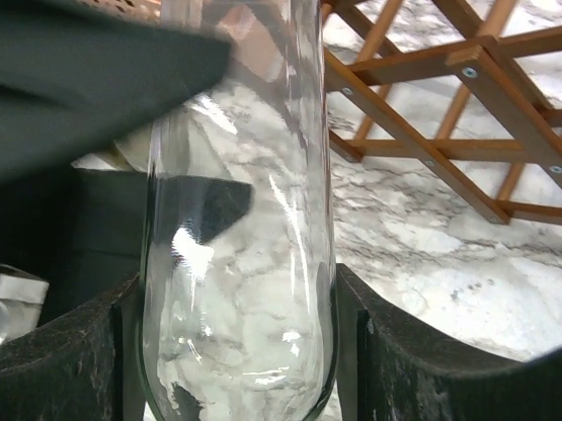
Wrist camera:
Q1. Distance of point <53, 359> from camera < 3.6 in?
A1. Yes.

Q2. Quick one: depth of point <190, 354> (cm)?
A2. Somewhere near 10.7 cm.

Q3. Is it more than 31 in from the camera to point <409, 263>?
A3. No.

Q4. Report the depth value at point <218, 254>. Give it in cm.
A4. Estimated at 11.4 cm.

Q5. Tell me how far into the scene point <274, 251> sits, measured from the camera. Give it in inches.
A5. It's roughly 4.6 in from the lens.

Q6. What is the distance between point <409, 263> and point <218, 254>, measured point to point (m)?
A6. Approximately 0.366 m.

